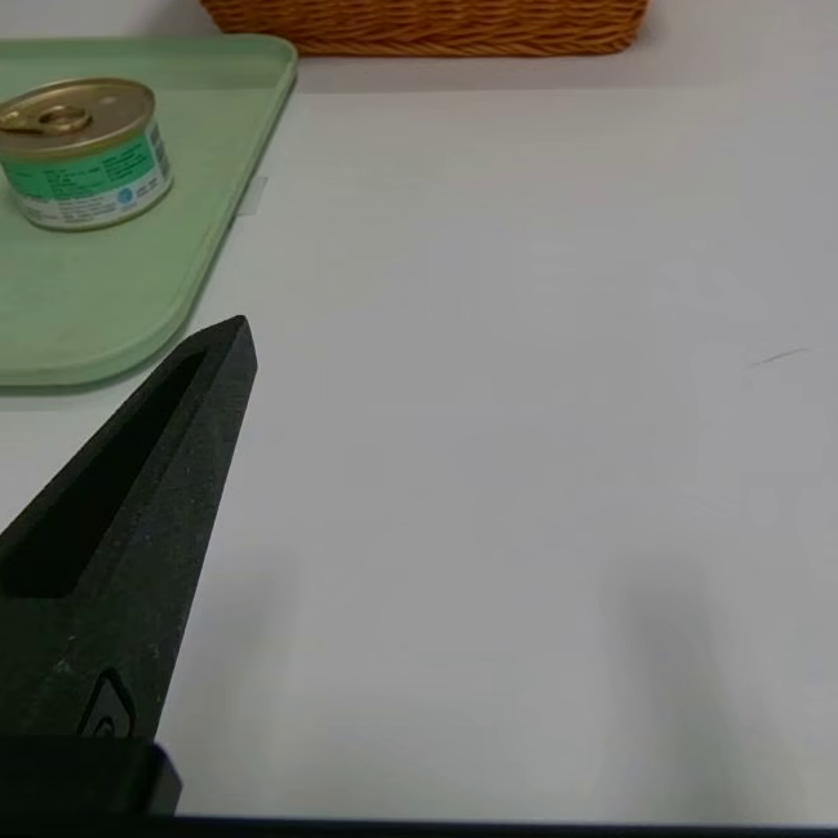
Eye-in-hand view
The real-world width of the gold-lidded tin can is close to 2 inches.
